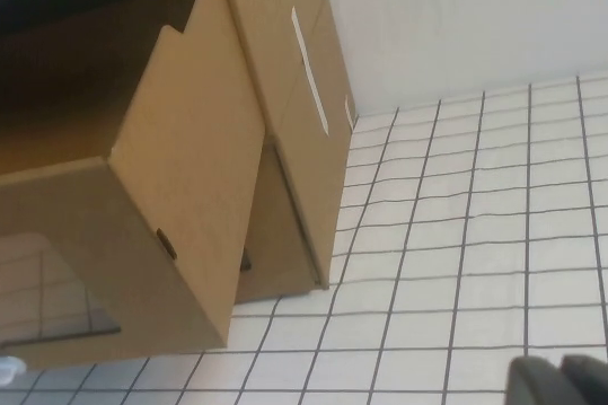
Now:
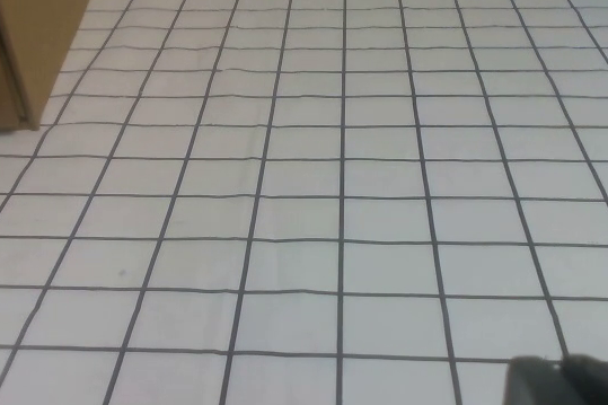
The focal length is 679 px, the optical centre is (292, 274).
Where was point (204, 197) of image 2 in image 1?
[477, 349]
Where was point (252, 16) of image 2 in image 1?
[494, 154]
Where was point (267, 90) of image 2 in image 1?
[520, 234]
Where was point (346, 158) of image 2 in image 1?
[607, 302]
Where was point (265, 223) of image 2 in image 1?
hidden
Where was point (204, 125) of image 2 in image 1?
[466, 275]
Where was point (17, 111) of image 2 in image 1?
[313, 277]
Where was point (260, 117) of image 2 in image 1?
[516, 263]
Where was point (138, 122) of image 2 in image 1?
[407, 276]
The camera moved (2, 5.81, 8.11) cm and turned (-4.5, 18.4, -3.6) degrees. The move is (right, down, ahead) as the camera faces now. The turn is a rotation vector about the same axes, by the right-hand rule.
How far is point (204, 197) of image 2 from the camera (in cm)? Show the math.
Same point in image 1: (477, 349)
Lens distortion: small
Without the rotation = (477, 349) rotated by (4.5, -18.4, 3.6) degrees = (251, 298)
Parallax in y = 298 - 197 = 101 px
Pixels from centre = 298 - 274 = 24 px
Depth = (focal length * move down - pixels from centre * move ahead) / parallax = (679 * 5.81 - 24 * 8.11) / 101 = (3944.99 - 194.64) / 101 = 3750.35 / 101 = 37.1 cm
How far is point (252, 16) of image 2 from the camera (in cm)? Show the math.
Same point in image 1: (494, 154)
Lens distortion: small
Without the rotation = (494, 154) rotated by (4.5, -18.4, 3.6) degrees = (280, 110)
Parallax in y = 110 - 16 = 94 px
Pixels from centre = 110 - 274 = -164 px
Depth = (focal length * move down - pixels from centre * move ahead) / parallax = (679 * 5.81 - (-164) * 8.11) / 94 = (3944.99 - (-1330.04)) / 94 = 5275.03 / 94 = 56.1 cm
